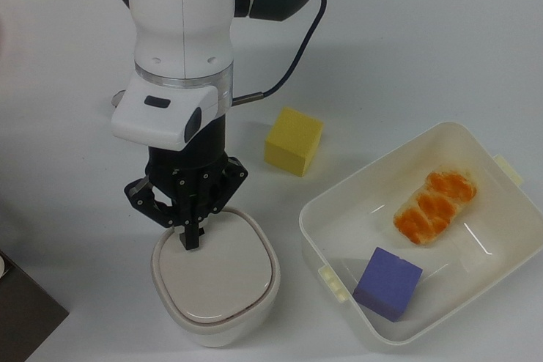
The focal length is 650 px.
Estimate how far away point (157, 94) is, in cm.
56.0
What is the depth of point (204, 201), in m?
0.670
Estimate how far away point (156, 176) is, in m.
0.631
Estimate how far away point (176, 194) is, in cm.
64.7
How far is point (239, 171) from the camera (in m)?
0.677
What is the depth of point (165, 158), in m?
0.608
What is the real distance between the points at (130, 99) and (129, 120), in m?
0.023
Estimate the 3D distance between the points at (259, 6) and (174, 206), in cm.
22.6
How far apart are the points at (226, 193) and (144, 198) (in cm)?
8.9
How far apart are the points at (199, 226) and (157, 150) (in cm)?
12.6
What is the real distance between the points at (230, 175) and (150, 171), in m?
0.086
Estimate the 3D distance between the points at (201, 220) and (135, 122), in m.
0.187
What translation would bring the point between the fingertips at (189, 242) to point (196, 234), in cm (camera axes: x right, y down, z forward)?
1.0, -1.2, -1.8
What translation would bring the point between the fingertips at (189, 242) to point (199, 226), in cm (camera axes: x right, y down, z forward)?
1.3, -2.0, -1.7
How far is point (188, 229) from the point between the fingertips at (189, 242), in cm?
3.3
